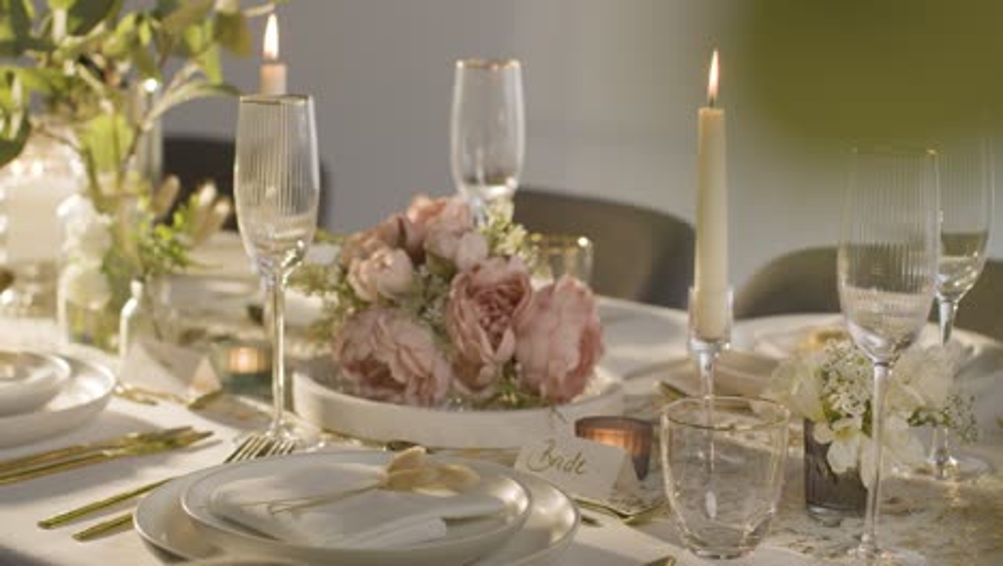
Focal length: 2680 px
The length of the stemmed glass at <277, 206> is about 0.24 m.
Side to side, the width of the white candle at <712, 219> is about 0.02 m.
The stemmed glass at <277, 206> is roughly 0.06 m across.
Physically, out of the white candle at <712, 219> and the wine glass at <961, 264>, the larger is the wine glass.
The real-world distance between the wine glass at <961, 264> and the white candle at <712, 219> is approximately 0.21 m.
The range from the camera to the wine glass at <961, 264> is 1.92 m.
